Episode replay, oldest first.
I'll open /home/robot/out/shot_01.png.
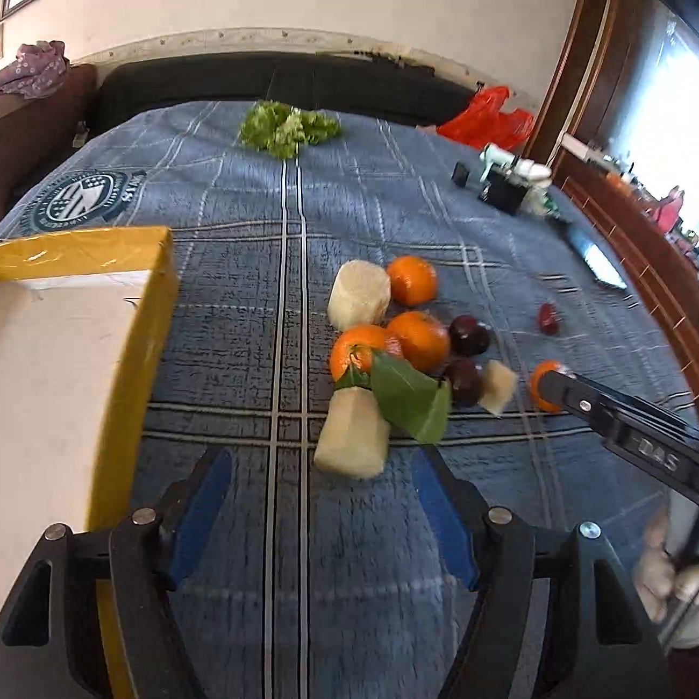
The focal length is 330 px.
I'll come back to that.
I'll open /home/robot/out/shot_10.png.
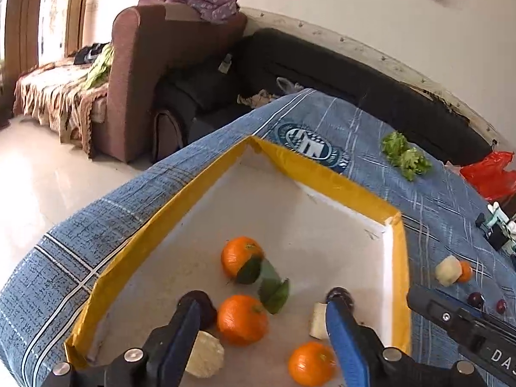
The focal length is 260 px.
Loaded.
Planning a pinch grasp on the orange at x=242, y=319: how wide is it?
36 millimetres
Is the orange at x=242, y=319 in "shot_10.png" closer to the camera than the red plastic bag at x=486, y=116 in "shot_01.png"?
Yes
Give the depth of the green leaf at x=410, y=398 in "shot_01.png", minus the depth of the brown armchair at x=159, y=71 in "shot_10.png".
-930 millimetres
